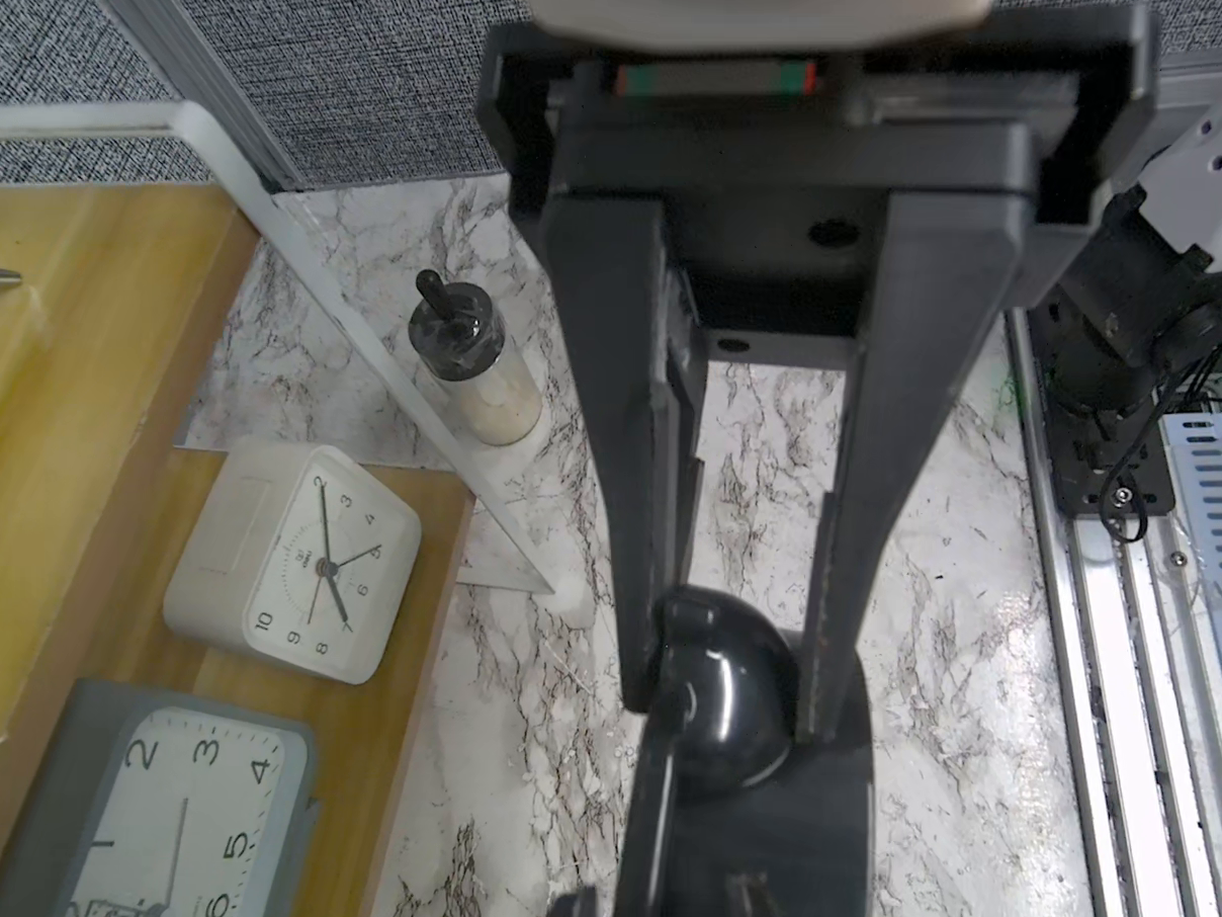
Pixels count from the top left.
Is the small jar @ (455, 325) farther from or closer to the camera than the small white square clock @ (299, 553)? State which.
farther
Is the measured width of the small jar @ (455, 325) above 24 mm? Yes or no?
yes
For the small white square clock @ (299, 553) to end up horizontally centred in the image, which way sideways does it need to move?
right
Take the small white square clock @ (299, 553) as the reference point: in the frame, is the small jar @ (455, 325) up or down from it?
up
